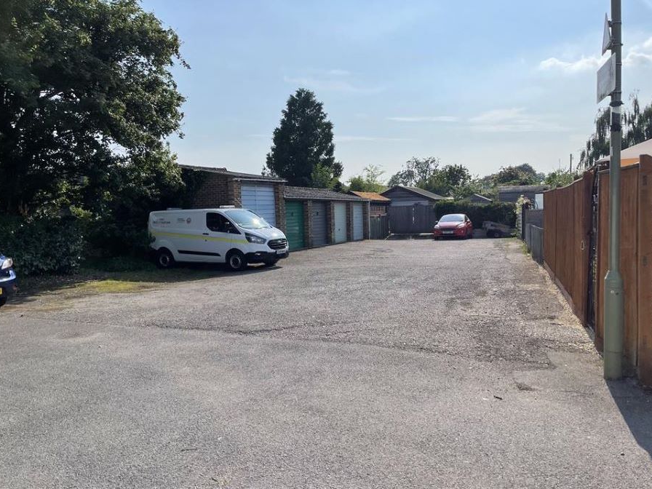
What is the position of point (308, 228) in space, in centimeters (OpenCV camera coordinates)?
(-86, -82, 2626)

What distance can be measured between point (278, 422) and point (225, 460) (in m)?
0.73

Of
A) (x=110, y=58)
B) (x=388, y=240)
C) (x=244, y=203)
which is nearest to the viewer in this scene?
(x=110, y=58)

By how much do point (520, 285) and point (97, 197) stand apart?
12.0 metres

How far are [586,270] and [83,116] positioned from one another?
1233cm

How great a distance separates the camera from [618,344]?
5.18 m

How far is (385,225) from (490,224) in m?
7.32

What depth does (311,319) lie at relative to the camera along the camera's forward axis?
27.9 feet

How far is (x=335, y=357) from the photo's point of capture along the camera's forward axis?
6284 millimetres

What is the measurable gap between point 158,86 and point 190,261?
5.68 m

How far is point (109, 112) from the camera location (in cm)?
1369

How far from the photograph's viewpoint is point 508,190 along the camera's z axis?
5342 centimetres

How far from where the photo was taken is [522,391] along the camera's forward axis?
5019 mm

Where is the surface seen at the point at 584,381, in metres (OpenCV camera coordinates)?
(2.57, 1.36, 5.24)

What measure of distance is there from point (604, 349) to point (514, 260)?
12.3 meters

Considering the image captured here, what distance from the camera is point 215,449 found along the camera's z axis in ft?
12.7

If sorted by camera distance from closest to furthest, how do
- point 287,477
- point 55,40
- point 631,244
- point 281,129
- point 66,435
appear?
point 287,477 < point 66,435 < point 631,244 < point 55,40 < point 281,129

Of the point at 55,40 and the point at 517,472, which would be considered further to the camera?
the point at 55,40

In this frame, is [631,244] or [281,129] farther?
[281,129]

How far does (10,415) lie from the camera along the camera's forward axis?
4640 mm

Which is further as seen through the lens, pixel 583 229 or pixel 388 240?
pixel 388 240

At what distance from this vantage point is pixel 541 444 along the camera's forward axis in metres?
3.86

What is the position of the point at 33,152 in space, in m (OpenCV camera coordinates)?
(-8.15, -2.57, 14.47)
